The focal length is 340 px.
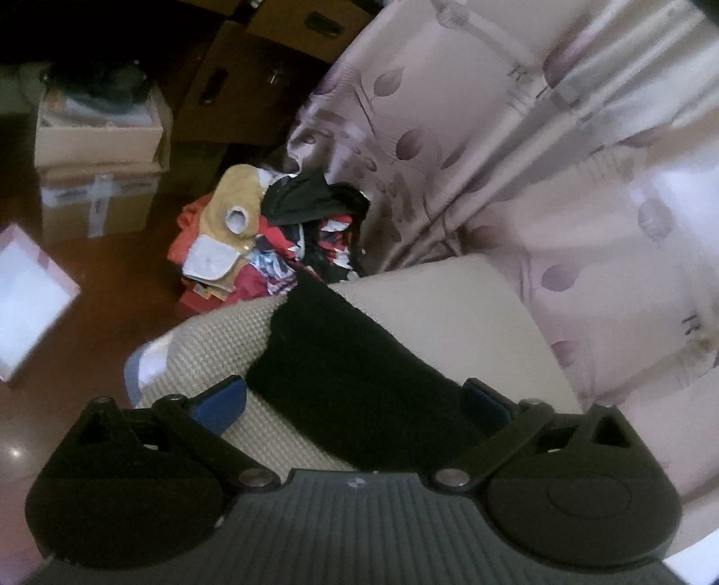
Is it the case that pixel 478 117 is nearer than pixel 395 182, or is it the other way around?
pixel 478 117

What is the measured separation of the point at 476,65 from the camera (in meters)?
0.496

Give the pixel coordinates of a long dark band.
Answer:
(351, 369)

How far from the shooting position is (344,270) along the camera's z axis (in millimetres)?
763

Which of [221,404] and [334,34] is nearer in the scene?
[221,404]

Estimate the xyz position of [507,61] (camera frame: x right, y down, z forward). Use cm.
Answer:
(27.6, -43.5, 44.4)

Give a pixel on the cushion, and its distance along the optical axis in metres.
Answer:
[450,306], 0.412 metres

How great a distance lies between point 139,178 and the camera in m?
0.591

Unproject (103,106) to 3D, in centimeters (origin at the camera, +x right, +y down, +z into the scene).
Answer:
(-52.2, -40.6, 46.0)

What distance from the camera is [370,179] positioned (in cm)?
74.1

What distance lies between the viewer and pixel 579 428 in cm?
7.1

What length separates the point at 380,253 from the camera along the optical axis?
724 mm

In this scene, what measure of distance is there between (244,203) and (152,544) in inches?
28.68

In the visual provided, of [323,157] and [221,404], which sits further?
[323,157]

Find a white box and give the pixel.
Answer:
[27,297]

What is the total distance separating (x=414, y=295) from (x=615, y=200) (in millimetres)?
425

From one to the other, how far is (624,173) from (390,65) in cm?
51.9

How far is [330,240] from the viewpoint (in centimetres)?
75.0

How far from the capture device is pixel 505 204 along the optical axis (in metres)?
0.528

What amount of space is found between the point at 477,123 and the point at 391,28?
0.910 feet
